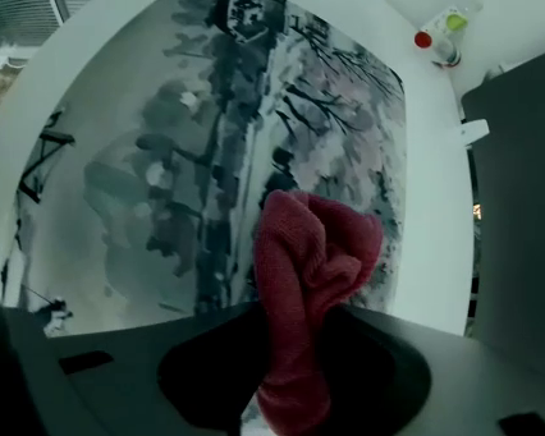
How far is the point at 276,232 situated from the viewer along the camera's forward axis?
9.4cm

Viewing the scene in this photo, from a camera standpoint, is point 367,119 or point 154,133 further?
point 367,119

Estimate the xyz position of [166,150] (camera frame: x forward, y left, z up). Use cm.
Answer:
(10.9, 6.6, 4.0)

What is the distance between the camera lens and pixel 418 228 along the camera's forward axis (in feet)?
0.564

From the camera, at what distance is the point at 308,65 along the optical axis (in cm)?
14.8

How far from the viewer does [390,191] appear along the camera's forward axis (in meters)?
0.162

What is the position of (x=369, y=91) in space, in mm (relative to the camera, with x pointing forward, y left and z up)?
(170, -103, 139)

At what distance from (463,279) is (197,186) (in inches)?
14.05

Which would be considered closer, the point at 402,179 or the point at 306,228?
the point at 306,228

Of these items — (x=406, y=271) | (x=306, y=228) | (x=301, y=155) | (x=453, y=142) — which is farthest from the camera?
(x=453, y=142)

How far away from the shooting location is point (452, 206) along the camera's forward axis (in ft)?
0.670

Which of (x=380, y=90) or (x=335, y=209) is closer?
(x=335, y=209)

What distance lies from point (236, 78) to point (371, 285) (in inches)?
7.79

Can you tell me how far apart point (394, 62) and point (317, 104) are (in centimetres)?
20.5

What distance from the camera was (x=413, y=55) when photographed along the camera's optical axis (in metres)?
0.234

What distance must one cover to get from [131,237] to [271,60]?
16.8cm

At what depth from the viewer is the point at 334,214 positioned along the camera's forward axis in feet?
0.337

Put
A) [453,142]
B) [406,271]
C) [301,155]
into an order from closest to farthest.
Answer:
[301,155]
[406,271]
[453,142]

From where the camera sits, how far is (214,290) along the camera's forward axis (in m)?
0.111

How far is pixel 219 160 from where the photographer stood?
0.389 feet

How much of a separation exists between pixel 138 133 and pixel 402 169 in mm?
231

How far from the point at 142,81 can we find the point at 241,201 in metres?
0.111

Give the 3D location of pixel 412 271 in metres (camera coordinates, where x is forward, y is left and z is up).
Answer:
(0.163, -0.139, -0.057)
